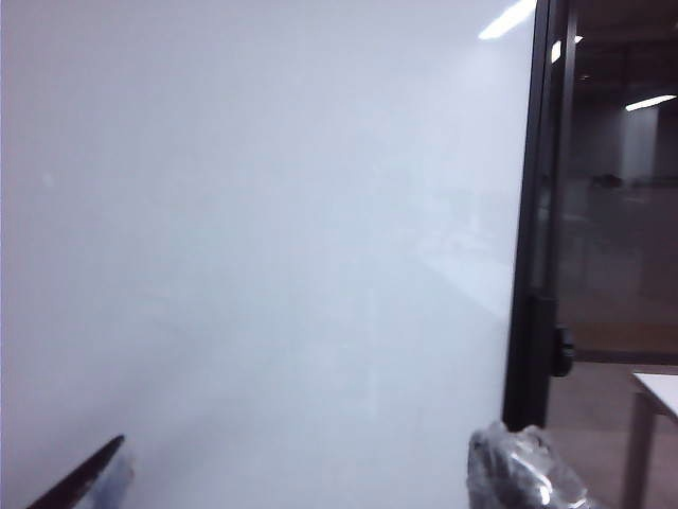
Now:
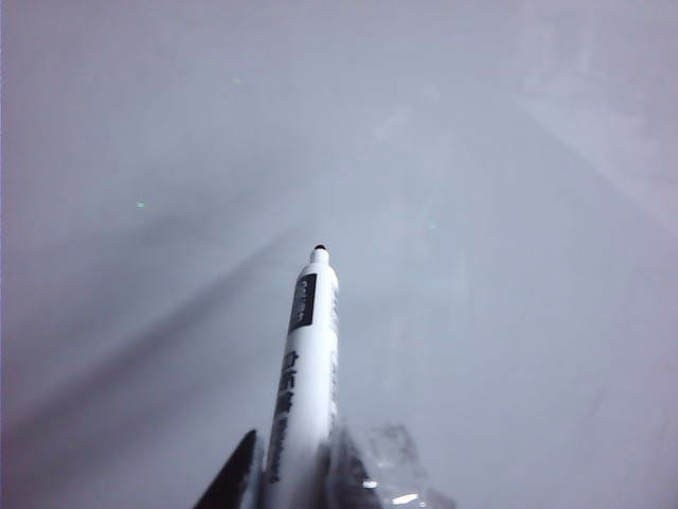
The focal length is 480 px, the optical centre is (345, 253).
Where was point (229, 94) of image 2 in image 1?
[182, 239]
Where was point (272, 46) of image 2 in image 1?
[207, 214]
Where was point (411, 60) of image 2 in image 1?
[280, 219]
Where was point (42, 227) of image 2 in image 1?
[50, 327]
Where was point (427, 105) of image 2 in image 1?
[290, 241]
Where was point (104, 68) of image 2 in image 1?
[109, 228]
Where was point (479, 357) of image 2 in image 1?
[339, 394]
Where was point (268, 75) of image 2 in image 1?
[204, 229]
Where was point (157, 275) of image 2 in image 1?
[125, 355]
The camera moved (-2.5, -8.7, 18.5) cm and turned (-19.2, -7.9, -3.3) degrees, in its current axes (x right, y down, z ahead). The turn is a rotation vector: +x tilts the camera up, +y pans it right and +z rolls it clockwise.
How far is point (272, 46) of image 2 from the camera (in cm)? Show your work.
Match in image 1: (207, 214)
Lens distortion: small
With the camera's turn undone = (207, 214) rotated by (19.2, 7.9, 3.3) degrees = (275, 38)
Disparity in y = 38 - 46 = -8 px, too small to triangulate
Depth: about 23.0 cm
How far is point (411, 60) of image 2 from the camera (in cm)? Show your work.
Match in image 1: (280, 219)
Lens distortion: small
With the camera's turn undone = (280, 219) rotated by (19.2, 7.9, 3.3) degrees = (352, 46)
Disparity in x = 352 - 411 = -59 px
Pixels from centre = 352 - 345 = 7 px
Depth = (focal length * move right - pixels from centre * move ahead) / disparity = (480 * (-2.5) - 7 * 18.5) / (-59) = (-1200 - 129.5) / (-59) = -1329.5 / (-59) = 22.5 cm
